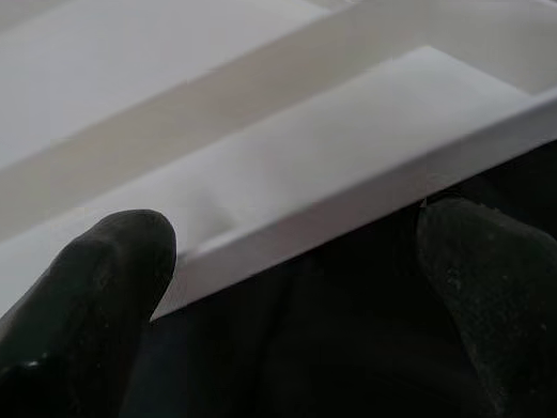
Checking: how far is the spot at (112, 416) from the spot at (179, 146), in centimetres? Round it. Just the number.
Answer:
12
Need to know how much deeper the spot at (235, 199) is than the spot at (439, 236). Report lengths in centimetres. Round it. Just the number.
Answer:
6
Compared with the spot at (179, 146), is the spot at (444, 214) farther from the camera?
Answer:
no
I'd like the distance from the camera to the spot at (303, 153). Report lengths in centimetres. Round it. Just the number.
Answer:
16
